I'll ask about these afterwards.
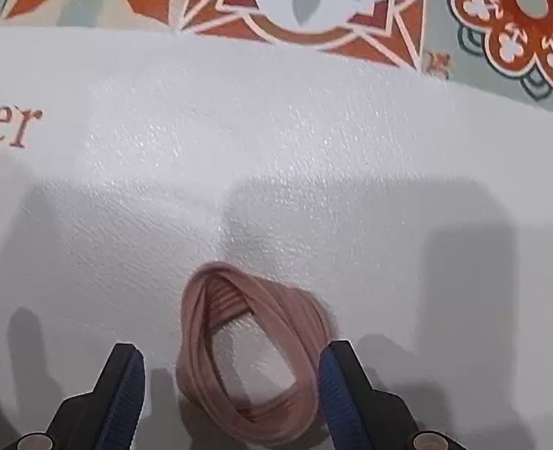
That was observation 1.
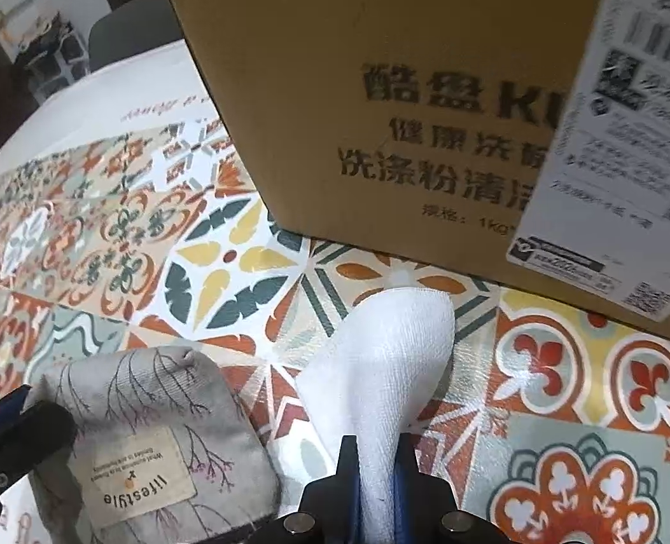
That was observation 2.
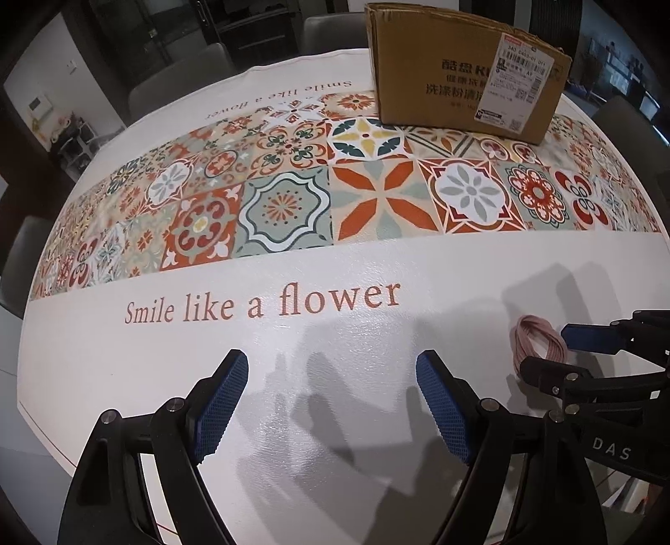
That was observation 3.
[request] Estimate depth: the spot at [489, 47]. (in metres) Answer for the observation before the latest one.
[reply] about 0.078 m
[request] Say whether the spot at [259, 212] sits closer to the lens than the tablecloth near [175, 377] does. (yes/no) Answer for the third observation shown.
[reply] no
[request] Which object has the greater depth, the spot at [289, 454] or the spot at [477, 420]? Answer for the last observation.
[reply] the spot at [289, 454]
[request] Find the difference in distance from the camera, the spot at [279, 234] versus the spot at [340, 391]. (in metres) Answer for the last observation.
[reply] about 0.057 m
